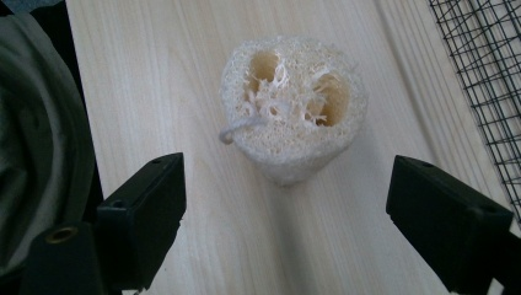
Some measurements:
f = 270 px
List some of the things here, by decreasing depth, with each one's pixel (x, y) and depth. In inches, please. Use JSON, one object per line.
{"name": "dark green cloth", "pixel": [47, 159], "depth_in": 10.2}
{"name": "black wire mesh", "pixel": [482, 38], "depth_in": 7.4}
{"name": "beige loofah sponge", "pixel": [293, 105], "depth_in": 4.1}

